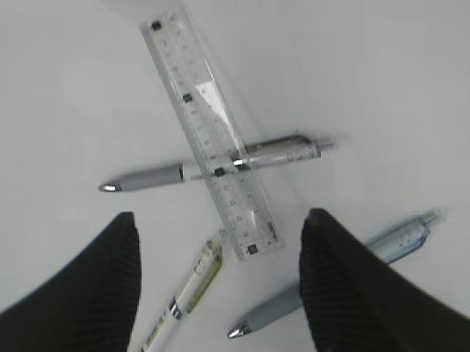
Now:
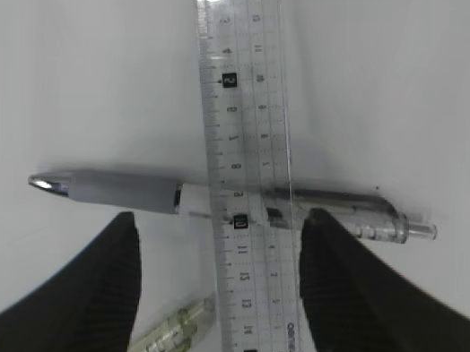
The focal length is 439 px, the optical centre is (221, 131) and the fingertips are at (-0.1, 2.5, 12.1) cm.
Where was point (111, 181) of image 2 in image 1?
[143, 175]
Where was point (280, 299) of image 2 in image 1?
[257, 209]
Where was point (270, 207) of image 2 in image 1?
[233, 158]
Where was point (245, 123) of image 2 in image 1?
[203, 117]
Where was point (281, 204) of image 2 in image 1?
[239, 155]
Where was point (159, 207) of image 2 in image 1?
[173, 180]
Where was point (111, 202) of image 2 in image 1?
[146, 186]
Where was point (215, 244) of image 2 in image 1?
[209, 189]
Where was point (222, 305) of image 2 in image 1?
[226, 224]
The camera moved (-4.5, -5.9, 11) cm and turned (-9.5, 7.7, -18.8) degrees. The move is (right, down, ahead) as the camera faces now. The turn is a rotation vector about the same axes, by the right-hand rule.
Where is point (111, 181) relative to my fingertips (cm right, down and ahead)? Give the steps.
In image 1: (143, 175)
Lens distortion: small
Without the rotation = (143, 175) rotated by (9.5, -7.7, 18.8) degrees = (83, 65)
Shift in y = 65 - 181 = -116 px
Pixels from centre = 65 - 131 = -66 px
Depth = (focal length · move down - pixels from centre · move ahead) / shift = (439 · (-5.9) - (-66) · 11) / (-116) = (-2590.1 - (-726)) / (-116) = -1864.1 / (-116) = 16.1 cm
Right of the camera = (x - centre x) · depth / focal length = (111 - 221) · 16.1 / 439 = -4.0 cm
Down from the camera = (y - centre y) · depth / focal length = (181 - 131) · 16.1 / 439 = 1.8 cm
From the fingertips = (right, down, depth) - fingertips = (-4.0, 1.8, 16.1) - (-0.1, 2.5, 12.1) = (-3.9, -0.7, 4.0) cm
Between the fingers? no
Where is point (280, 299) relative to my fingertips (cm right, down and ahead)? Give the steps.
In image 1: (257, 209)
Lens distortion: small
Without the rotation = (257, 209) rotated by (9.5, -7.7, 18.8) degrees = (184, 134)
Shift in y = 134 - 299 = -165 px
Pixels from centre = 134 - 131 = 3 px
Depth = (focal length · move down - pixels from centre · move ahead) / shift = (439 · (-5.9) - 3 · 11) / (-165) = (-2590.1 - 33) / (-165) = -2623.1 / (-165) = 15.9 cm
Right of the camera = (x - centre x) · depth / focal length = (280 - 221) · 15.9 / 439 = 2.1 cm
Down from the camera = (y - centre y) · depth / focal length = (299 - 131) · 15.9 / 439 = 6.1 cm
From the fingertips = (right, down, depth) - fingertips = (2.1, 6.1, 15.9) - (-0.1, 2.5, 12.1) = (2.2, 3.6, 3.8) cm
Between the fingers? no
